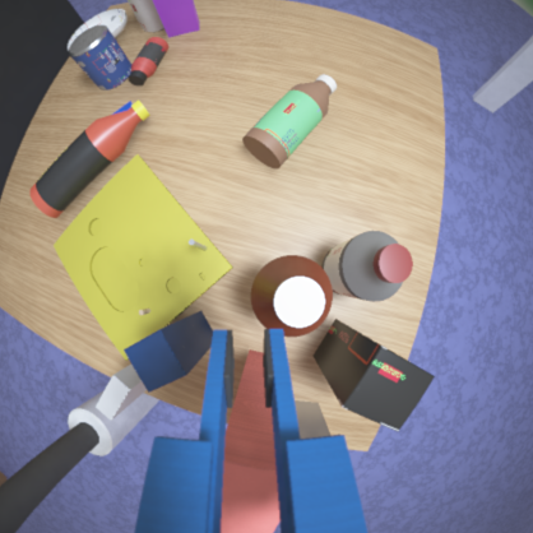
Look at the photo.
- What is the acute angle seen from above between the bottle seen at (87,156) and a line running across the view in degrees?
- 38°
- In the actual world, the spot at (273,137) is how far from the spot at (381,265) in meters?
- 0.19 metres
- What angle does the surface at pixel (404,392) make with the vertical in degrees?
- 90°
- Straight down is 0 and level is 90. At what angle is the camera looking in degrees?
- 3°
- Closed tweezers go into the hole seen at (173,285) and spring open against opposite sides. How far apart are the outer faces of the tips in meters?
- 0.02 metres
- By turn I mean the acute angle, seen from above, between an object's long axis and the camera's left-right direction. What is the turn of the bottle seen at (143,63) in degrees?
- 75°
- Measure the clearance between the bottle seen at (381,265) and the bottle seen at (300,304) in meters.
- 0.02 metres
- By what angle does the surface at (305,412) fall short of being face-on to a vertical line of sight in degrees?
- 90°
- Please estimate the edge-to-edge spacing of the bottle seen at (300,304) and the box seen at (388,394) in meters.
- 0.04 metres
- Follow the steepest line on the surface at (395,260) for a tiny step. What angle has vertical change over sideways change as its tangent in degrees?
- 0°
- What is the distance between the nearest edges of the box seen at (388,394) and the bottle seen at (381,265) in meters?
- 0.03 metres
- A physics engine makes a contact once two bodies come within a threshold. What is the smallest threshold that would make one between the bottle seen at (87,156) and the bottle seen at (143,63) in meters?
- 0.06 metres
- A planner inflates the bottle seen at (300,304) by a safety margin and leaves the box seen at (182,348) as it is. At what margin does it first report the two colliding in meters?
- 0.07 metres
